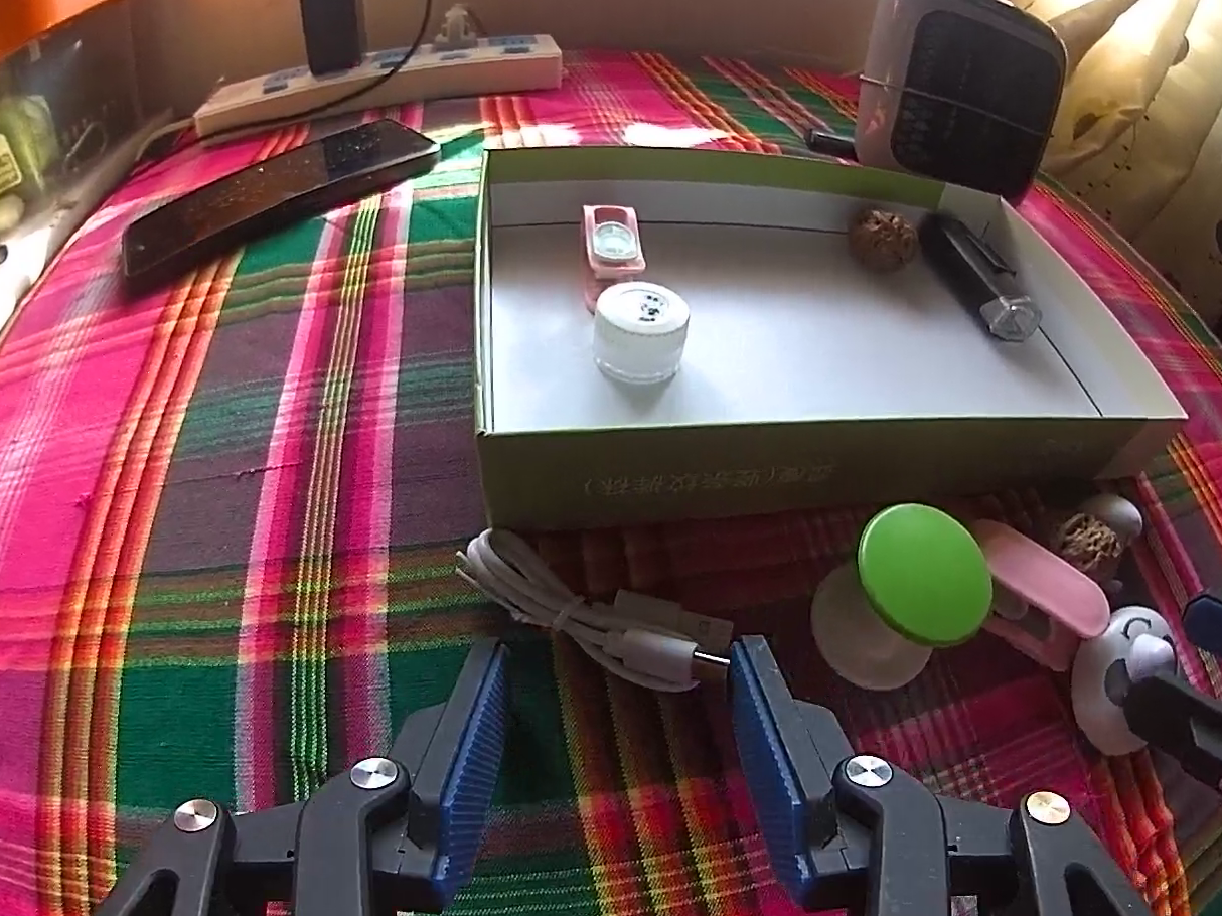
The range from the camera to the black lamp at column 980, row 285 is 21.3 centimeters.
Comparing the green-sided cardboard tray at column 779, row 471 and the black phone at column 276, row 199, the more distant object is the black phone.
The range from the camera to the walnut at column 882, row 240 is 21.7 centimeters.
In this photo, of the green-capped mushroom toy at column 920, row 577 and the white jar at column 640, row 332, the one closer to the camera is the green-capped mushroom toy.
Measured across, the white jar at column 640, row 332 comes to 2.6 centimeters.
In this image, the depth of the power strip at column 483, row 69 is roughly 32.5 centimeters.
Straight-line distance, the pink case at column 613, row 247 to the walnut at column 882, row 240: 11.5 centimeters.
